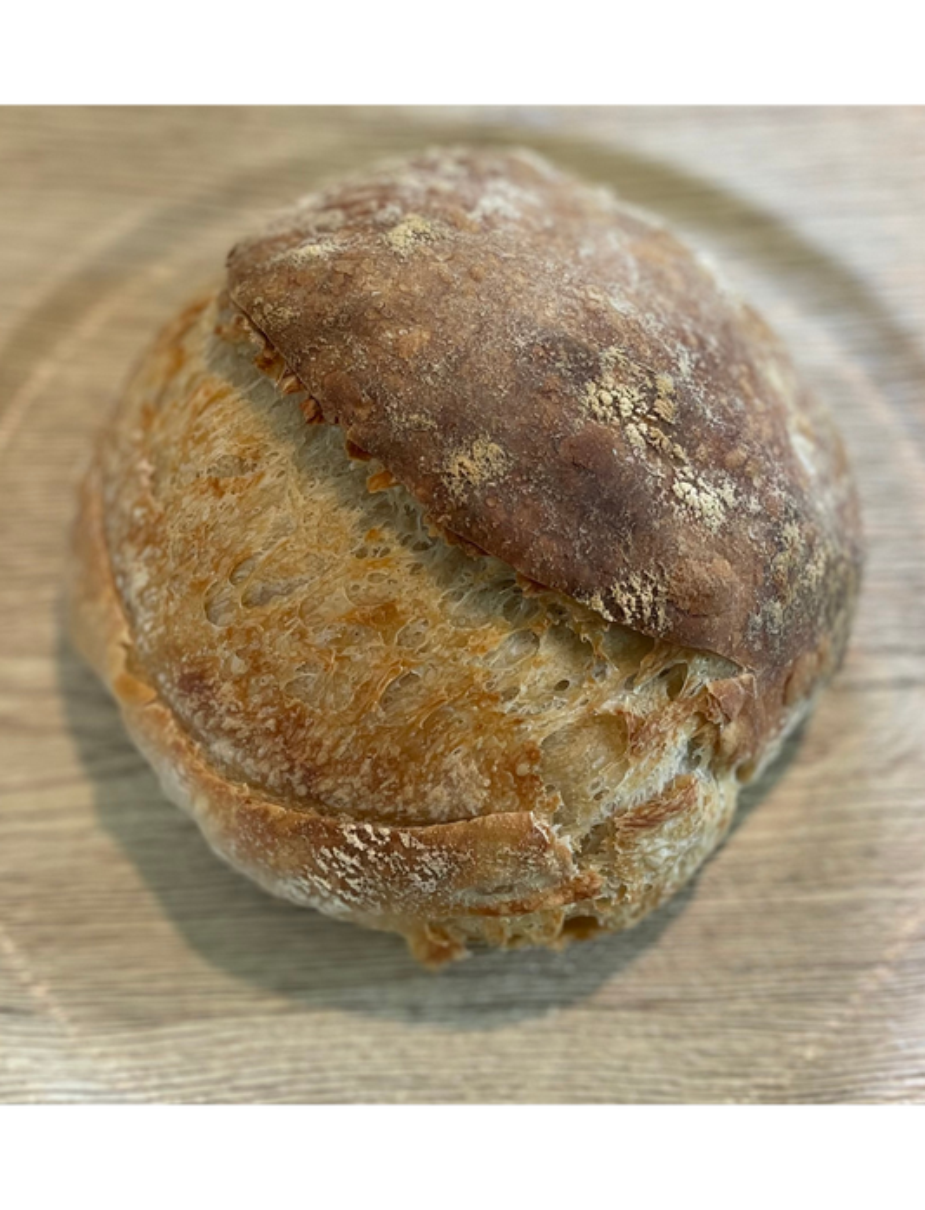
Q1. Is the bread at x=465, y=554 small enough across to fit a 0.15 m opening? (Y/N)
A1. N

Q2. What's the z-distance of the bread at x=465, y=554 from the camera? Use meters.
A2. Roughly 0.332 m.

